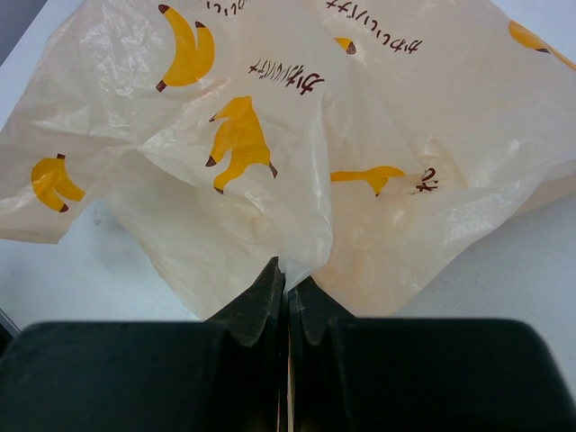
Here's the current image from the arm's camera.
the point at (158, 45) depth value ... 19cm
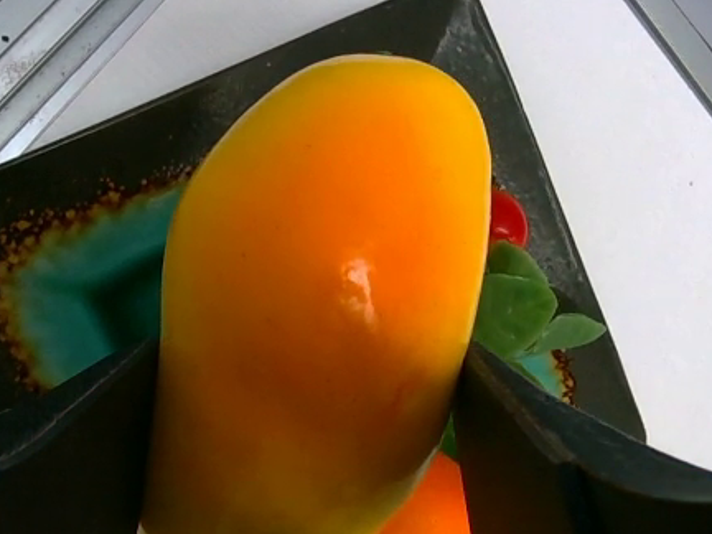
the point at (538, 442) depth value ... 9cm
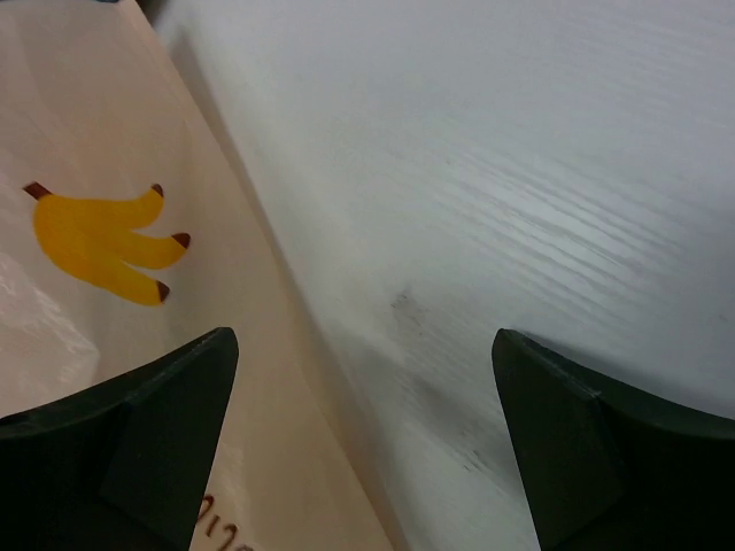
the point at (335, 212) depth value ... 19cm
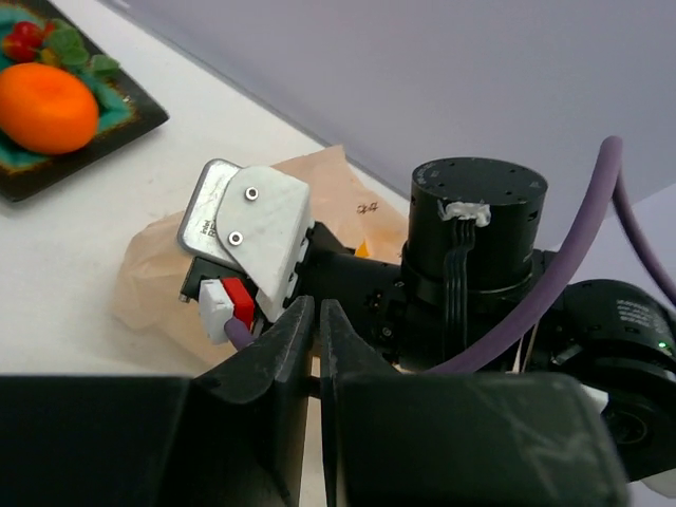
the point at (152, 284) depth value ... 37cm
